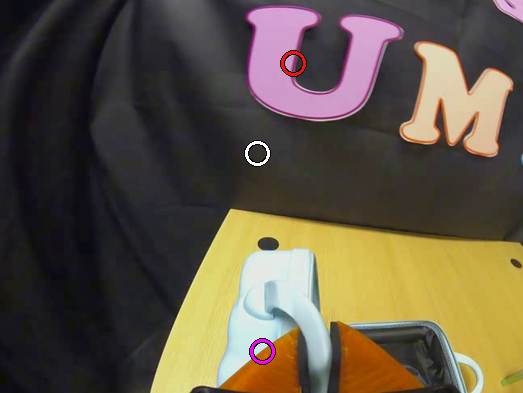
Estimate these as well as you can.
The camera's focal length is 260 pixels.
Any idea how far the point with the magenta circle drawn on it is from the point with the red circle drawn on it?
16.7 in

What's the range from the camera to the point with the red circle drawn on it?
14.5 in

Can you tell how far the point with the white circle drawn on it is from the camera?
19.5 in

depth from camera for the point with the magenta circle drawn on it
3.8 in

